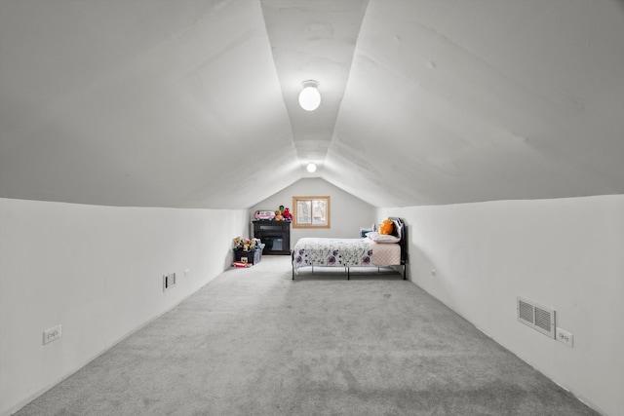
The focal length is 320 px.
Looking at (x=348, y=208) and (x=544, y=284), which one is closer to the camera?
(x=544, y=284)

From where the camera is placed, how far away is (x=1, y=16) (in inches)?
35.8

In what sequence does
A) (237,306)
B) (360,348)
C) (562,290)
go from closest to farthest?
1. (562,290)
2. (360,348)
3. (237,306)

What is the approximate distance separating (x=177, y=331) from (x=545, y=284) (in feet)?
10.7

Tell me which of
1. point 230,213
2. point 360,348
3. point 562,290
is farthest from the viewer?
point 230,213

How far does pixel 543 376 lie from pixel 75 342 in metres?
3.47

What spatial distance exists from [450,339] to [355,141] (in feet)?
7.45

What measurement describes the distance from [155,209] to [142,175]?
1282 millimetres

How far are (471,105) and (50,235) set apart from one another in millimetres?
2827

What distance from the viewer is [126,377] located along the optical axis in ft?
7.48

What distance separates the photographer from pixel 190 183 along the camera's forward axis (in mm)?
3312

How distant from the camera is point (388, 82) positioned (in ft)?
6.67

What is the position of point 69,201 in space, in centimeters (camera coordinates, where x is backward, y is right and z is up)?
(-231, -178, 5)

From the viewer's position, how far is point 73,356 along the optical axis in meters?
2.36

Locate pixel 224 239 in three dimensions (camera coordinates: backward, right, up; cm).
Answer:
(-640, -177, -63)

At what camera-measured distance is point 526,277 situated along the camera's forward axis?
2539mm

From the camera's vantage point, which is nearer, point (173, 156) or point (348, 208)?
point (173, 156)

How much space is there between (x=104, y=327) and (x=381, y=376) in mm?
2337

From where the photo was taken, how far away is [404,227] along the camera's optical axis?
228 inches

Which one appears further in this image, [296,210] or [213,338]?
[296,210]

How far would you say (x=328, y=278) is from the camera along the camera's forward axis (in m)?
5.66

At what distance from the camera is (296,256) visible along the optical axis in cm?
561

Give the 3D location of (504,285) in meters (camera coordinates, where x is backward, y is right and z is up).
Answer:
(-2.82, 1.72, -0.70)
